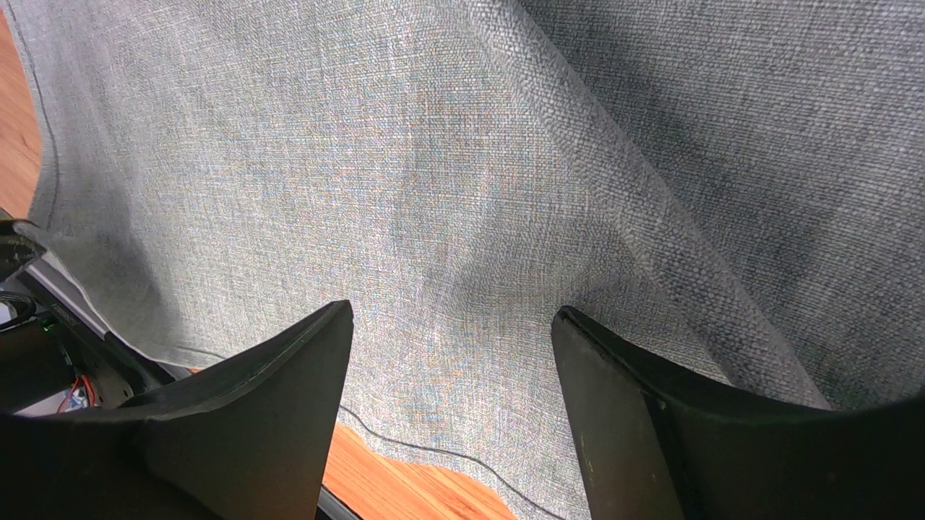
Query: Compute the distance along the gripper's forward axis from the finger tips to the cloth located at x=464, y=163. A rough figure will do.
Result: The cloth located at x=464, y=163 is 0.04 metres ahead.
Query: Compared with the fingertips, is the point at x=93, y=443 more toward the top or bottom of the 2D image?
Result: The point at x=93, y=443 is nearer the bottom of the 2D image than the fingertips.
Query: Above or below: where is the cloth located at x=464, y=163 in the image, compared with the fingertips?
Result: In the image, the cloth located at x=464, y=163 is above the fingertips.
